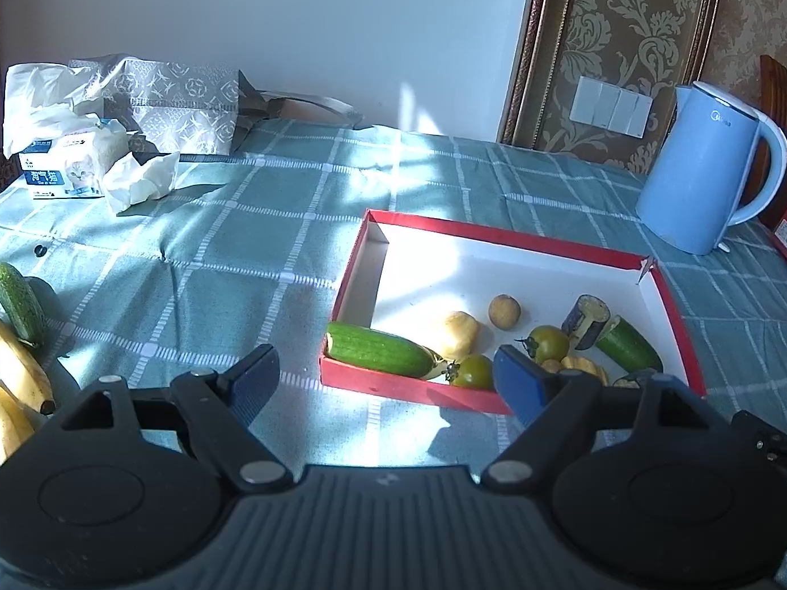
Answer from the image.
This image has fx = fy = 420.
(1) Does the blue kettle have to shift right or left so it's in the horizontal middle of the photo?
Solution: Left
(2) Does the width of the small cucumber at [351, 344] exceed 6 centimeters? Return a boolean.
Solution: False
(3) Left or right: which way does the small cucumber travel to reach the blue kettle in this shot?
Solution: Right
